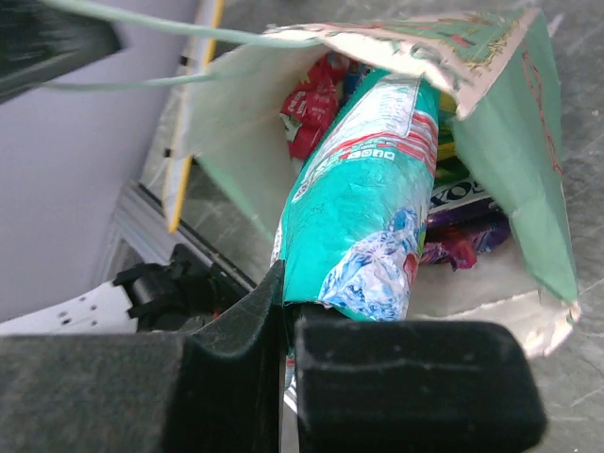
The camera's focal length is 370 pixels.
What's the depth to the point at (22, 174)? A rough figure will do.
Answer:
~22 inches
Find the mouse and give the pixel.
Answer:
I can't tell, because I don't see any mouse.
At which pixel can you see the teal snack packet, and how far away, in inches?
Answer:
(369, 203), 5 inches
Estimate the distance between the camera and the point at (536, 206). A rough figure will do.
Answer:
~6 inches
If you measured straight from the red packet at (317, 94) to the point at (182, 285) with a ruler, what would you get? A rough figure will do.
Answer:
~14 inches
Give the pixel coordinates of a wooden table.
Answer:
I can't spot any wooden table.
